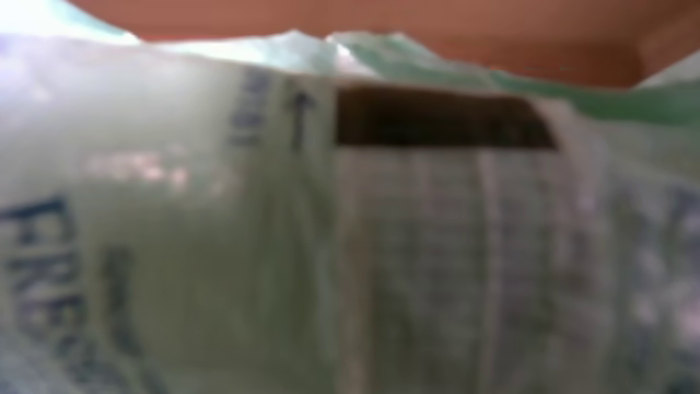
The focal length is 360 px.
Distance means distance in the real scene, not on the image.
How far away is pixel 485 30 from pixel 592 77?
28.3 centimetres

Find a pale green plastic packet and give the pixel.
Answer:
[329, 241]

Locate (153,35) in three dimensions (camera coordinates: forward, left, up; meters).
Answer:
(0.487, 0.273, 0.225)

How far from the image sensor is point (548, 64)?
0.708 m

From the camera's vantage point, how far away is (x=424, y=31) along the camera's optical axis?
2.011ft

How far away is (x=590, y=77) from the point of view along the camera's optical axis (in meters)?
0.738

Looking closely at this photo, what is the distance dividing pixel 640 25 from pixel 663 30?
6.2 centimetres

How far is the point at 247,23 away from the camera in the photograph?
1.664ft

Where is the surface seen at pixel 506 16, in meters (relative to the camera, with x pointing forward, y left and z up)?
(0.621, -0.276, 0.319)

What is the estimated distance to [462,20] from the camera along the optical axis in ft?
1.982

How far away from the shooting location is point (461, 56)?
0.642m

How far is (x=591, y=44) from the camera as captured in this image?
769 mm

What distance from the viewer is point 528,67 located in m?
0.688
